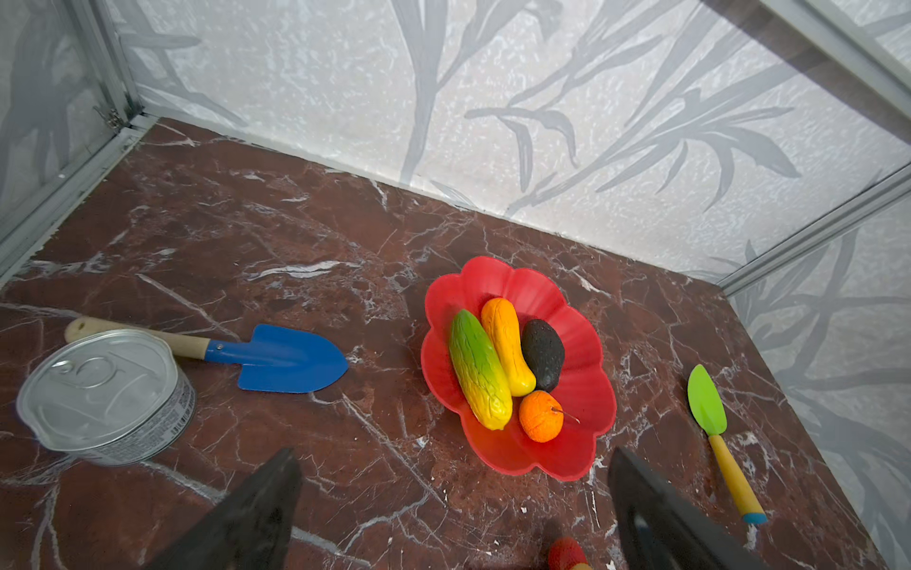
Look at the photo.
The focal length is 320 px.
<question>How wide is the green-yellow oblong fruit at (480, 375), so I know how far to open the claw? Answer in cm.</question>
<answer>5 centimetres</answer>
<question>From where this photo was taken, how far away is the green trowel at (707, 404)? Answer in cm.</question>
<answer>51 centimetres</answer>
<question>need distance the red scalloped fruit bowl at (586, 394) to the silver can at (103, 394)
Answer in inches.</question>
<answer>18 inches</answer>
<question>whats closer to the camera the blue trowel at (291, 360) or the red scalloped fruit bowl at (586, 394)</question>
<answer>the blue trowel</answer>
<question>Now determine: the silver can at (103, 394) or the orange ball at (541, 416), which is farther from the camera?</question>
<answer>the orange ball</answer>
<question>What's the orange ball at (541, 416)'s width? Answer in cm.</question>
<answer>5 centimetres</answer>
